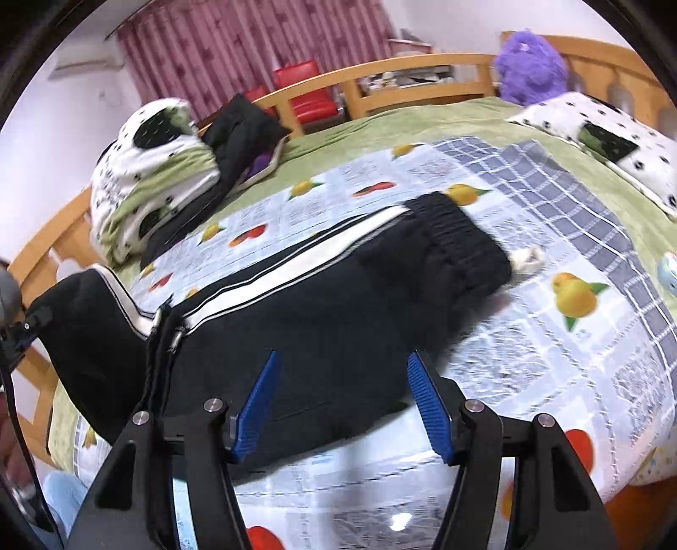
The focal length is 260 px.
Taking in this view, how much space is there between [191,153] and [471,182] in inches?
28.97

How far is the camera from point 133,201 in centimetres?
56.6

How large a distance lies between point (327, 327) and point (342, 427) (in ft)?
0.340

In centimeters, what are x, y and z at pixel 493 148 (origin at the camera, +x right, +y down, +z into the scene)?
(34.4, -32.1, 46.3)

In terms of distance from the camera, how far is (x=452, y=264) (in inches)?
8.32

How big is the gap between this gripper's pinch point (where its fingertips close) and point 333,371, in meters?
0.096

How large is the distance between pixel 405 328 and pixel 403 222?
112 mm

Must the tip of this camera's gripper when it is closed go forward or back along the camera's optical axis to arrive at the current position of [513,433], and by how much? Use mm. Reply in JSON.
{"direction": "back", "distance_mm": 68}

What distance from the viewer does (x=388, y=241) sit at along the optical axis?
26.3 cm

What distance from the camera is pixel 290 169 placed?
71.8 centimetres

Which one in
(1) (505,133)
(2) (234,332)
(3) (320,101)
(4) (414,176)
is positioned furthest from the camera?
(3) (320,101)

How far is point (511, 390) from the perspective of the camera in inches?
6.38

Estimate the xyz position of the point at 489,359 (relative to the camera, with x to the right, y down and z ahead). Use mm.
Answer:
(122, 60, 189)

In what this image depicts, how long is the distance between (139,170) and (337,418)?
0.824m

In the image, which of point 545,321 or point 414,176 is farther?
point 414,176

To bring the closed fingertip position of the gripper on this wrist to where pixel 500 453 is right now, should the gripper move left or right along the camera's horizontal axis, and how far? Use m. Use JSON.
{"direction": "right", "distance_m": 0.041}

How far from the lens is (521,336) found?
190mm

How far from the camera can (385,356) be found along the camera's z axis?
207mm

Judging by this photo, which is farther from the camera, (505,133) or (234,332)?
(505,133)

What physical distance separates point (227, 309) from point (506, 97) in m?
1.323

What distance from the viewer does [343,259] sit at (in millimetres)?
296

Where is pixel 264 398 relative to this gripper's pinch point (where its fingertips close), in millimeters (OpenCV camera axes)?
(-31, 4, -42)

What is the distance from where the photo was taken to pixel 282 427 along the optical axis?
0.624 feet

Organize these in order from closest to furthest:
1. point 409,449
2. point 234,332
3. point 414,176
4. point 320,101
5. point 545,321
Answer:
point 409,449 < point 545,321 < point 234,332 < point 414,176 < point 320,101

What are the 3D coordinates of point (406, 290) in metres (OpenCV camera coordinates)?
(0.058, 0.002, 0.234)

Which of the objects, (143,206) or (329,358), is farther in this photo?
(143,206)

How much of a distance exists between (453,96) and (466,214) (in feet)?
3.540
